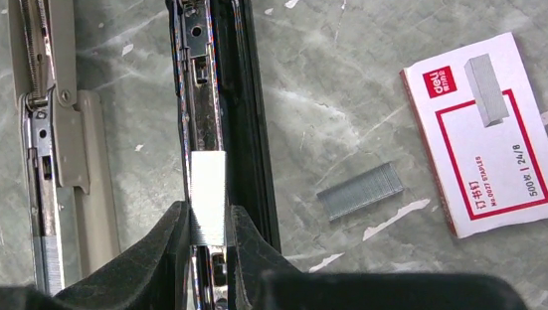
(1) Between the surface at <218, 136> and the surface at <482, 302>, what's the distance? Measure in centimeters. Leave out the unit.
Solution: 14.1
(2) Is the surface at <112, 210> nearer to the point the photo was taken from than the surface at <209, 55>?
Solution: no
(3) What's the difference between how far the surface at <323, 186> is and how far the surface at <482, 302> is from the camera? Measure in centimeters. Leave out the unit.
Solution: 15.5
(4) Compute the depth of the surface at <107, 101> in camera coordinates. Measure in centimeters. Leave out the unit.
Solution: 20.9
